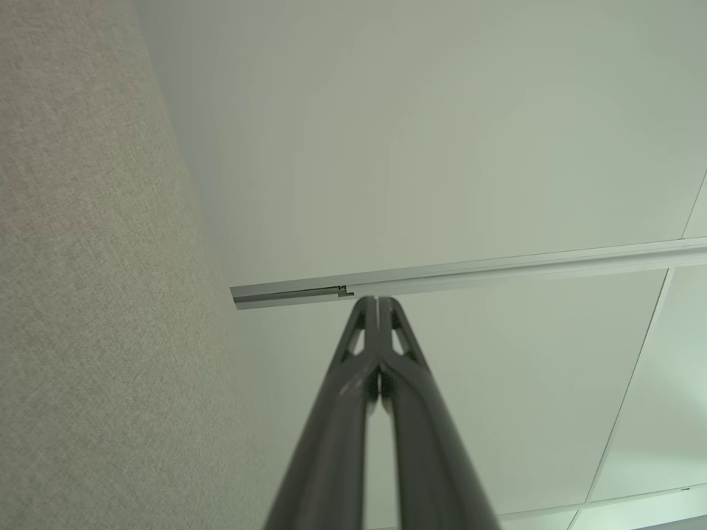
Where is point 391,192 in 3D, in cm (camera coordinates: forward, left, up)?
(68.9, -7.4, 13.8)

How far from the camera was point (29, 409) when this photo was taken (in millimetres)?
171

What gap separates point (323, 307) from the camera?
830mm

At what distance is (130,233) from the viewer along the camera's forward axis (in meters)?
0.269

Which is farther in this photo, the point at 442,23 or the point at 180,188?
the point at 442,23

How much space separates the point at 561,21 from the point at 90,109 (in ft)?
2.110

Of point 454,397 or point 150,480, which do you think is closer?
point 150,480

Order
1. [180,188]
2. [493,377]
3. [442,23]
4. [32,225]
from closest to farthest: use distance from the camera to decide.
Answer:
[32,225]
[180,188]
[442,23]
[493,377]

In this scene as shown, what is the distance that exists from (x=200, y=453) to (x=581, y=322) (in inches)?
34.33

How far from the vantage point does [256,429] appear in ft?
1.541

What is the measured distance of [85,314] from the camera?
21.4cm

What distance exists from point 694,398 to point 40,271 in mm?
1519

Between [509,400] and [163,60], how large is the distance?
3.537 ft

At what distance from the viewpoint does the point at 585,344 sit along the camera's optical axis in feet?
2.879

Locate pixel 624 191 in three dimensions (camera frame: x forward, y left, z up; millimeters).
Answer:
(676, -542, 150)

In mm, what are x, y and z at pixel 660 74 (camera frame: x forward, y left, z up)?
(574, -528, 331)

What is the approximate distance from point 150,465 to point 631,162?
2.790 ft

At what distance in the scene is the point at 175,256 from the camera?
0.331 meters

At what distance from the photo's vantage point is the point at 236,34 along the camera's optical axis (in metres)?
0.563

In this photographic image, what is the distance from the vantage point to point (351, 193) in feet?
2.267

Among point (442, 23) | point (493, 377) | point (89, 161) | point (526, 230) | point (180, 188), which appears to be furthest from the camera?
point (493, 377)

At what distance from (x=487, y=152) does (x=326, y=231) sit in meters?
0.338

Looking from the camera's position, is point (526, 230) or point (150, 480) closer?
point (150, 480)
